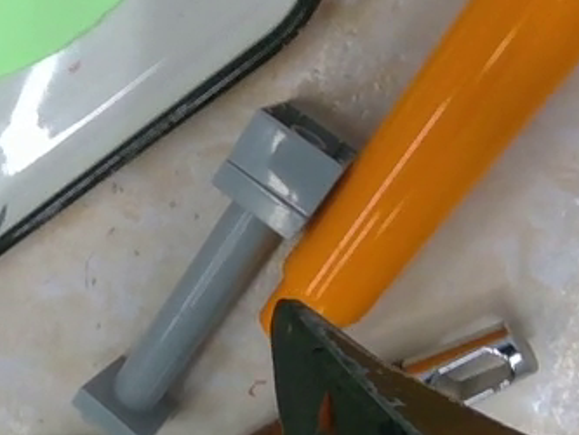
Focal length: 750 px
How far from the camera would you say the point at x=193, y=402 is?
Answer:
29.8 cm
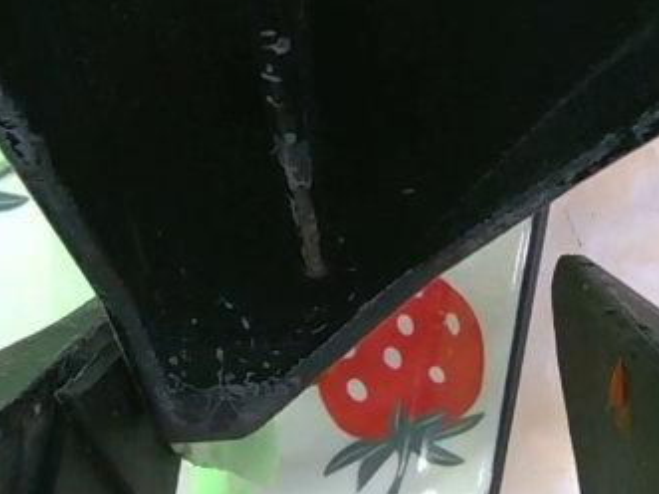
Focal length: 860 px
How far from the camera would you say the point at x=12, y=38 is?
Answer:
6.9 cm
